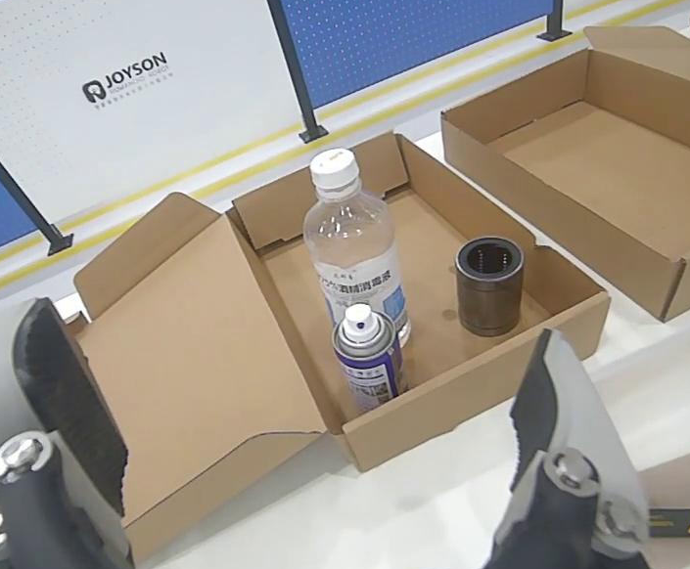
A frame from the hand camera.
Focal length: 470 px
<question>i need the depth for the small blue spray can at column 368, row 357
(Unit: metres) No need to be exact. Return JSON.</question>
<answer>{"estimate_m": 0.30}</answer>
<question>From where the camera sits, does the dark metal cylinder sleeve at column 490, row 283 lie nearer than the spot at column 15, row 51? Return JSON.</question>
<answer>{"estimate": true}</answer>
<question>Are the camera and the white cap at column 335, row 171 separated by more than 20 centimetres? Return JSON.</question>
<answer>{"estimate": true}</answer>
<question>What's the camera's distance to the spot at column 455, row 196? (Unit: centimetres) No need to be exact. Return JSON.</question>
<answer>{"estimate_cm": 49}</answer>
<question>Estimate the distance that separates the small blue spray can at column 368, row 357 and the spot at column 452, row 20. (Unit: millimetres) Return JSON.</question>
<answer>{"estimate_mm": 2621}</answer>
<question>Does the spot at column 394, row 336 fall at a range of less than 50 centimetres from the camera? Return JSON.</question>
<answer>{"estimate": true}</answer>
